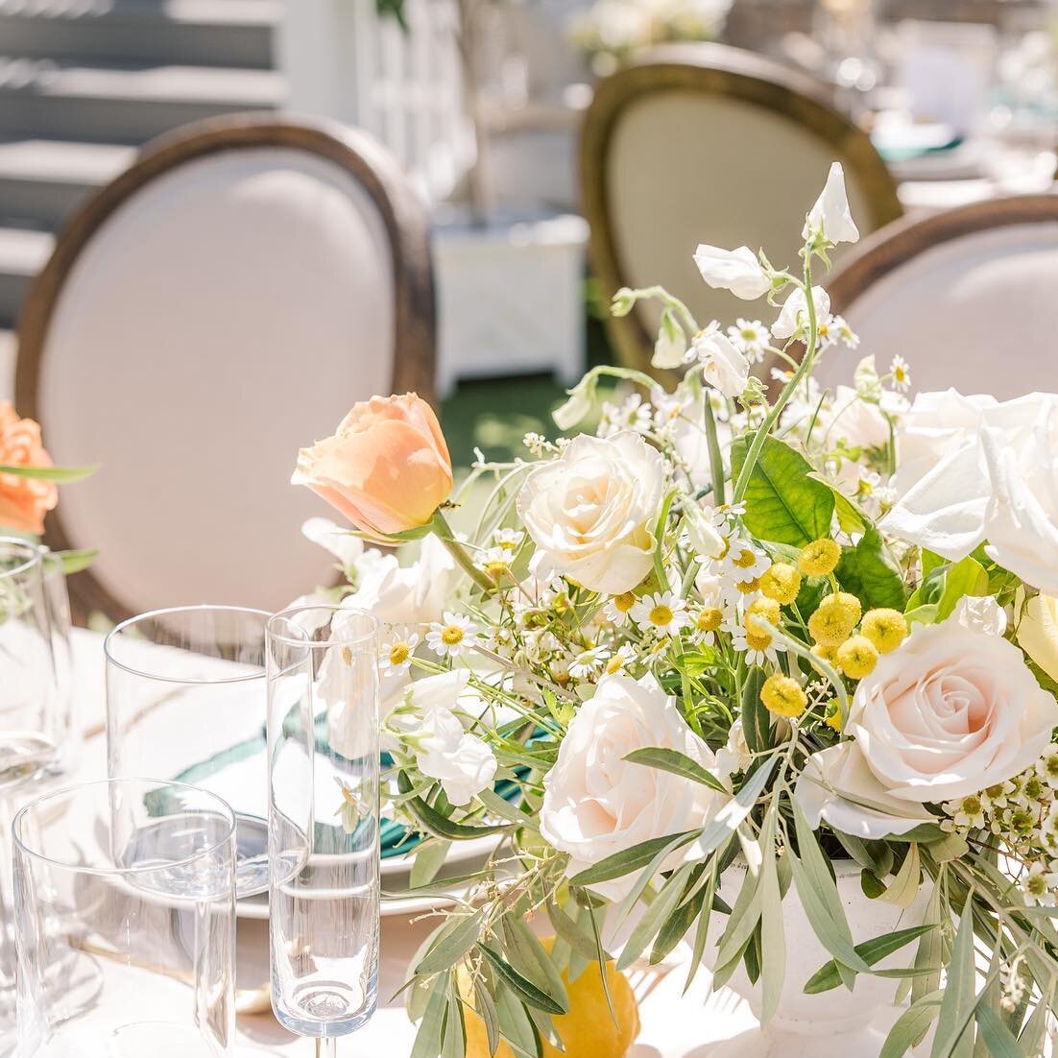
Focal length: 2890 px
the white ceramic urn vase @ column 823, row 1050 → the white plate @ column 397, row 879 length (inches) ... 9.1
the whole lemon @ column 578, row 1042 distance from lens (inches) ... 44.7
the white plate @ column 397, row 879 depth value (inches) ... 49.5
